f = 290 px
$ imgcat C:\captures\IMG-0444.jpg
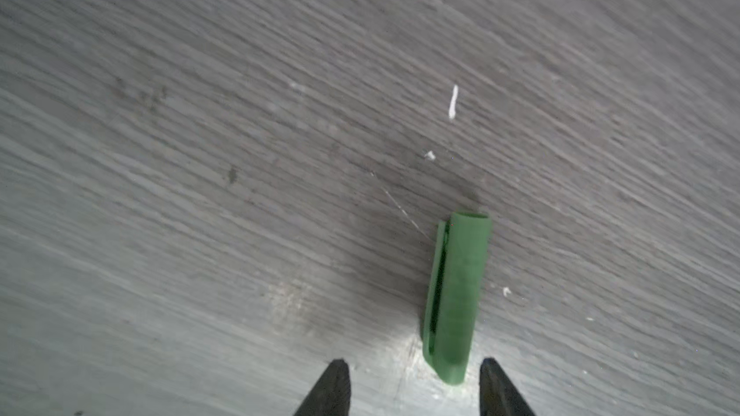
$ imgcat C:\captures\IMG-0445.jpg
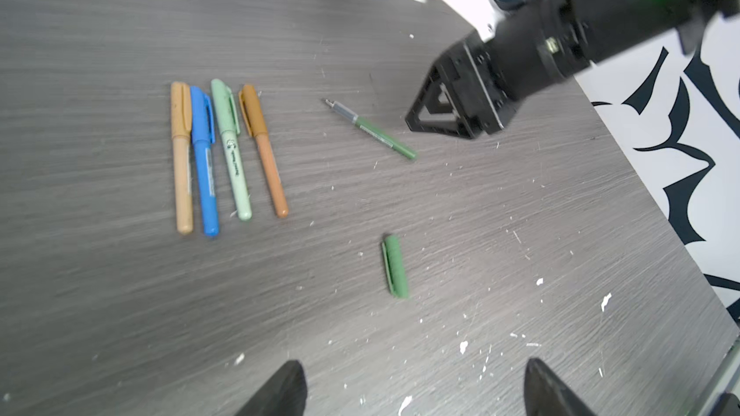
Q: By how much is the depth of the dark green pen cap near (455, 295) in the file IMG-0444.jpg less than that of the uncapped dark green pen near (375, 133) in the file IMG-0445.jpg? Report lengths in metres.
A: 0.245 m
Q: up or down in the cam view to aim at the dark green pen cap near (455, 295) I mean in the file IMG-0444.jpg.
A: Up
